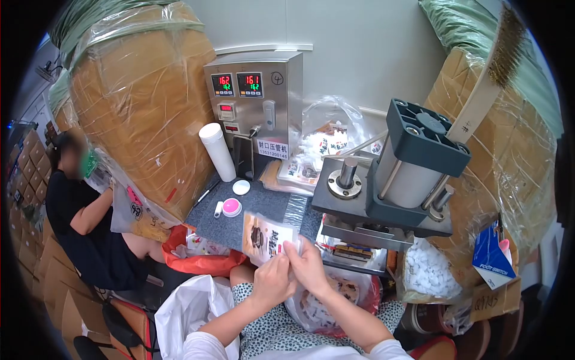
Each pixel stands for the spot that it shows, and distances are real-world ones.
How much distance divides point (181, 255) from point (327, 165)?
0.68 m

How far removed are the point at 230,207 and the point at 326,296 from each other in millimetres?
380

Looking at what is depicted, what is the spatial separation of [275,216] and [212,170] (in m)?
0.31

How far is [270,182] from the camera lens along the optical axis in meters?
0.60

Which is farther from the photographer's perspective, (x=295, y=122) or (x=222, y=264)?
(x=295, y=122)

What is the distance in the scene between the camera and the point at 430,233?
0.21 metres

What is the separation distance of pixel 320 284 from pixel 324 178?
0.18 meters

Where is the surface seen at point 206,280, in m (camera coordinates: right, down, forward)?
(-0.262, 0.319, 0.484)

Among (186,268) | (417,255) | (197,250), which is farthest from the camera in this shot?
(197,250)

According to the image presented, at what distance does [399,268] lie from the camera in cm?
34.8

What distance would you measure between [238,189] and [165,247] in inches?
15.67

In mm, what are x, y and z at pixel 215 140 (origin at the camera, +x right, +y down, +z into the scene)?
(-204, -113, 479)

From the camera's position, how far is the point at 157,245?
27.67 inches

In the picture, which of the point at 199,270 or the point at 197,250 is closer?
the point at 199,270

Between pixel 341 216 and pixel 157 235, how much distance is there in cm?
59.5

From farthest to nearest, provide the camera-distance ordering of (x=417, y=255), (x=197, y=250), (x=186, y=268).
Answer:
(x=197, y=250) → (x=186, y=268) → (x=417, y=255)

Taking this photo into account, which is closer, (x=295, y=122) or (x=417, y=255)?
(x=417, y=255)

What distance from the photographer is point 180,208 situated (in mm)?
484

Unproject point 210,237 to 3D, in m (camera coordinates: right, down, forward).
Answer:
(-0.229, 0.165, 0.487)

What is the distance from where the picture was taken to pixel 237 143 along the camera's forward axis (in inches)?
23.50

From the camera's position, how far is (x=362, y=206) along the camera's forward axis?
0.25m

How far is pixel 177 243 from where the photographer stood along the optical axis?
0.65 m

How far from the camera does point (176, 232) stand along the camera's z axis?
660mm
